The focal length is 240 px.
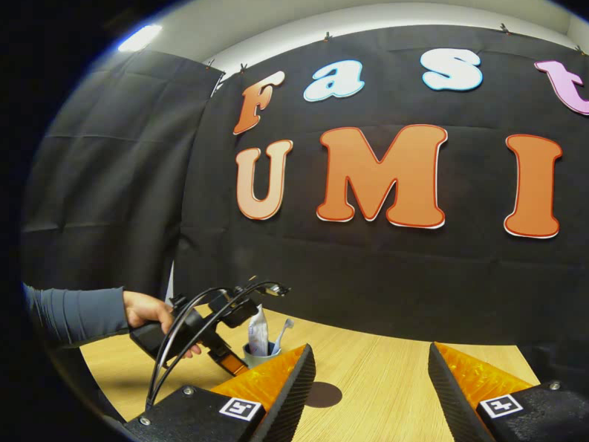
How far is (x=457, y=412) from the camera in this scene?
1.87 inches

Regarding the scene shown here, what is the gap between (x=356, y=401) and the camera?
310 mm

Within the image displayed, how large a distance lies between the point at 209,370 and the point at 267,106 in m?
0.987

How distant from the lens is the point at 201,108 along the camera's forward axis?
41.95 inches

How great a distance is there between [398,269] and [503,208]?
1.040 feet

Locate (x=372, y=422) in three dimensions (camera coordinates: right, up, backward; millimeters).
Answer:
(92, -378, -242)

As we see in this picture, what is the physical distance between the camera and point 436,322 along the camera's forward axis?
19.04 inches

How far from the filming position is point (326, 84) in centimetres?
69.6

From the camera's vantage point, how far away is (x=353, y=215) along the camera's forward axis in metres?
0.616

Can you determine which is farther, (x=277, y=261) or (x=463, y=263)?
(x=277, y=261)

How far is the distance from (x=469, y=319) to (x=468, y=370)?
21.09 inches

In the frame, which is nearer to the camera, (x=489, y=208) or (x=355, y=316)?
(x=489, y=208)

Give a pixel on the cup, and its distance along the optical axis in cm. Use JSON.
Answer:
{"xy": [259, 354], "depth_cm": 41.3}

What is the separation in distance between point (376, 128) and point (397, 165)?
0.471 ft

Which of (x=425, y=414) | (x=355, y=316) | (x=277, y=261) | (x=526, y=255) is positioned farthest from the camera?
(x=277, y=261)

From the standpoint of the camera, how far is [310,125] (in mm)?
716

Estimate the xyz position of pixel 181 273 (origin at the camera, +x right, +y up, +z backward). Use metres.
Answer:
(-0.580, -0.259, -1.058)

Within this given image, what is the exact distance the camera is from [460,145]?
1.430 ft
